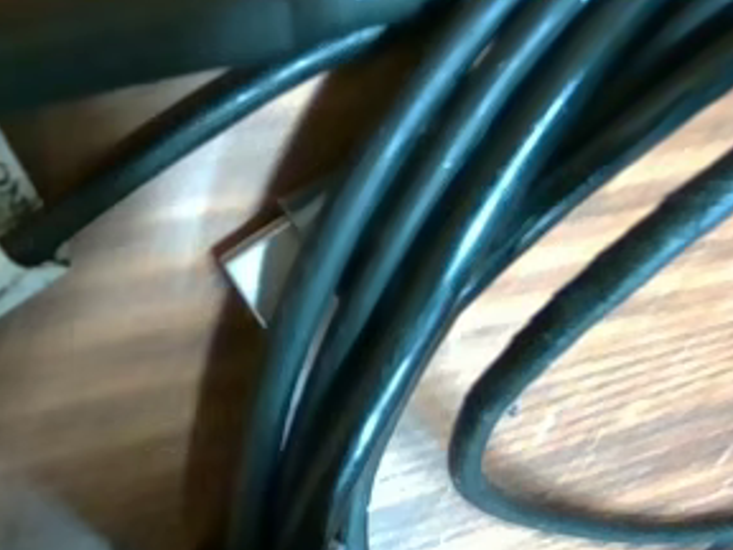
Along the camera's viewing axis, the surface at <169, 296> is 8 centimeters out.
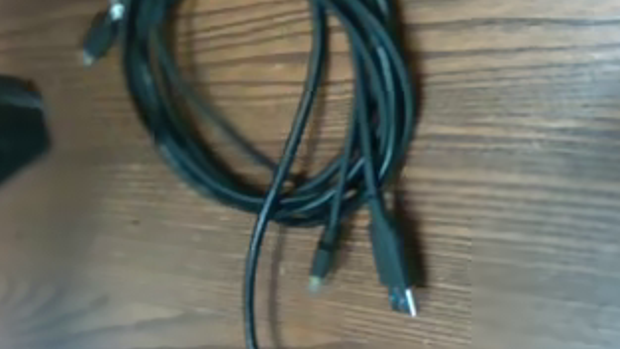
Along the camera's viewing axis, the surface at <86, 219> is 38 centimeters out.
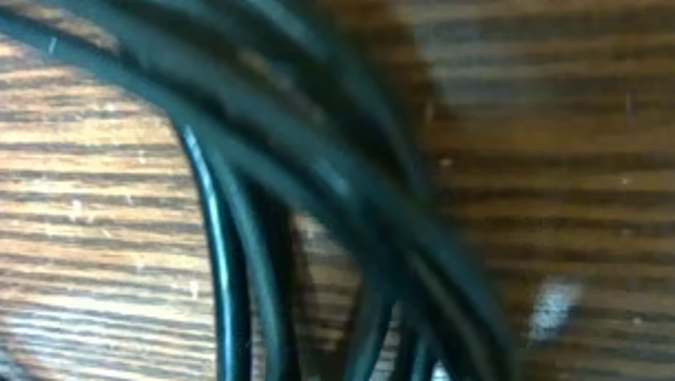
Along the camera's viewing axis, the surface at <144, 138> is 10 centimeters out.
